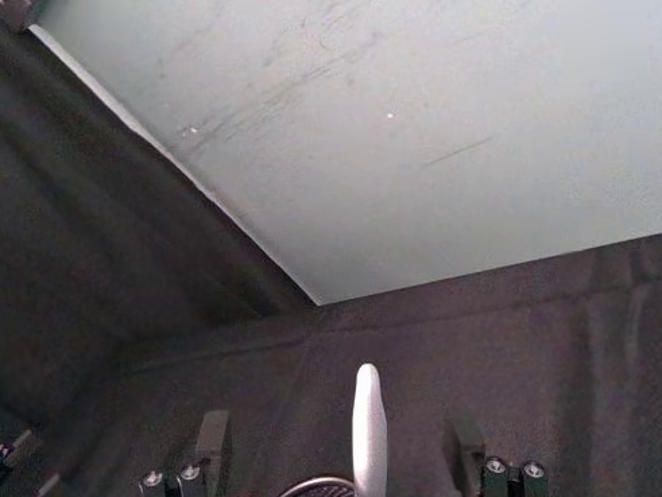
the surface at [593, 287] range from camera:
0.35 metres
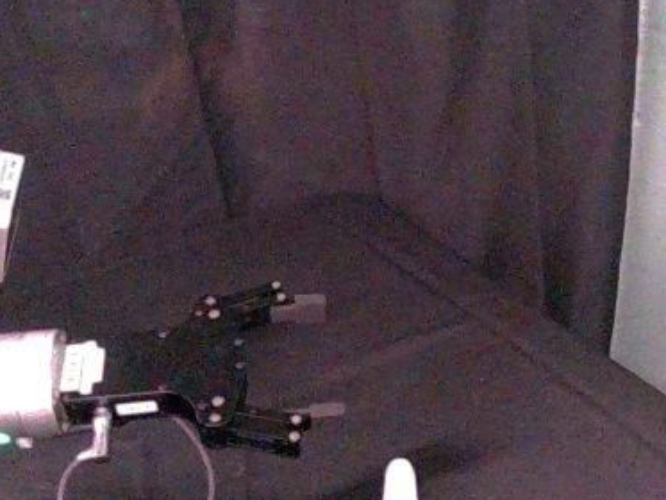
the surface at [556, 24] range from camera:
0.80 metres
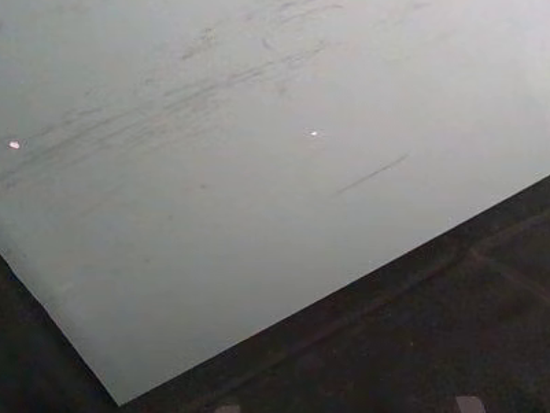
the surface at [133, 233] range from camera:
0.70 metres
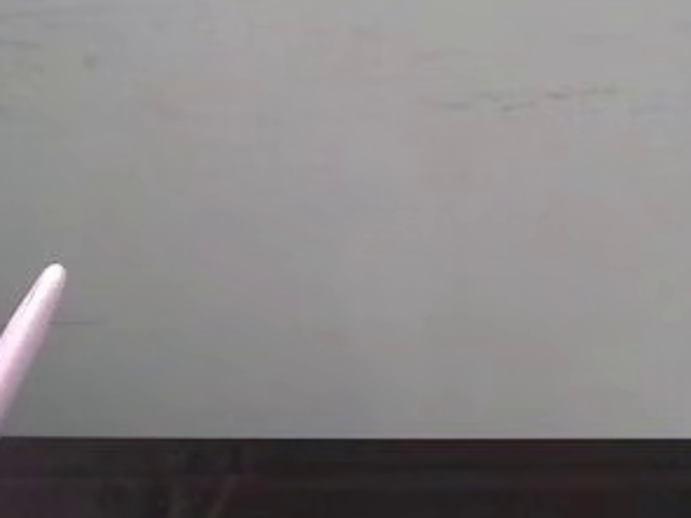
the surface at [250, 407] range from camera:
0.85 metres
